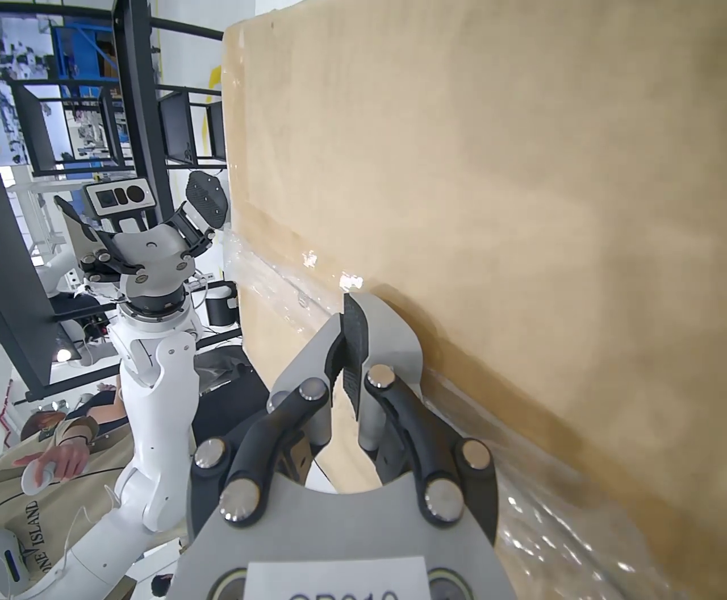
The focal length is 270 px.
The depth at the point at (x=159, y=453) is 367 mm.
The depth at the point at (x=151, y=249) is 243 mm.
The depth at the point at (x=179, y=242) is 257 mm.
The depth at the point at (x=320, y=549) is 50 mm.
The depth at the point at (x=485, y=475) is 62 mm.
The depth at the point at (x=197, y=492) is 59 mm.
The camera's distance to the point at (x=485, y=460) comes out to 63 mm.
